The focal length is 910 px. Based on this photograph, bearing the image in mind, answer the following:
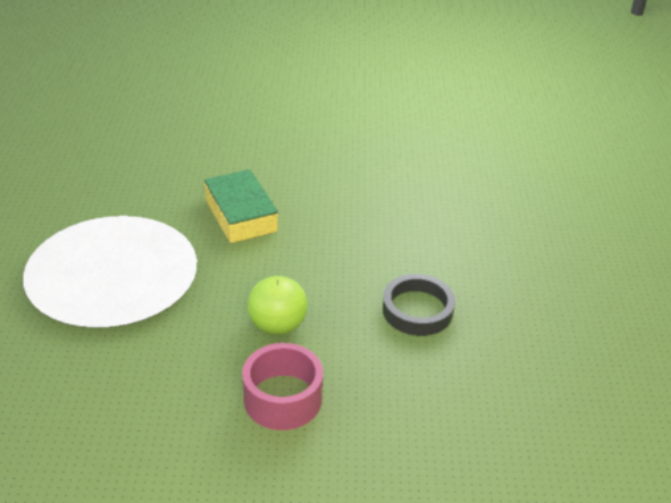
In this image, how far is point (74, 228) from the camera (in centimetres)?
130.0

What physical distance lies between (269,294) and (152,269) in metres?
0.210

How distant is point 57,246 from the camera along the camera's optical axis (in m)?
1.271

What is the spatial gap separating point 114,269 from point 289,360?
0.307 metres

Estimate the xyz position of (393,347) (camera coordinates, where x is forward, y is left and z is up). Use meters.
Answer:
(1.160, -0.074, -0.123)

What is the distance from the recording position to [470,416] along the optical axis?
107.7 centimetres

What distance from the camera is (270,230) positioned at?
1.324 metres

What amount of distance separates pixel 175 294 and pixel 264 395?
0.788ft

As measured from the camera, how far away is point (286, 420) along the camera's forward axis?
1.042 m

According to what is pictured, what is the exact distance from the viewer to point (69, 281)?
1.229 meters

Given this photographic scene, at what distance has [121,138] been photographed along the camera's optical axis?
1.504 m

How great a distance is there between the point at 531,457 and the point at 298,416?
271mm

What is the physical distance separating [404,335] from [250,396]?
23.8 cm

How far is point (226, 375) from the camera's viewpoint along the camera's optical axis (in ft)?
3.659

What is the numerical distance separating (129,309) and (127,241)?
5.70 inches

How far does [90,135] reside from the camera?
150.7 centimetres

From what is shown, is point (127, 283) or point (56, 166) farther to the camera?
point (56, 166)

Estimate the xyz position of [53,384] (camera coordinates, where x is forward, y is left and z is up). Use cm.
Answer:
(109.6, 33.4, -15.8)

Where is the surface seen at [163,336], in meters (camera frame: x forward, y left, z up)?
(1.162, 0.218, -0.108)
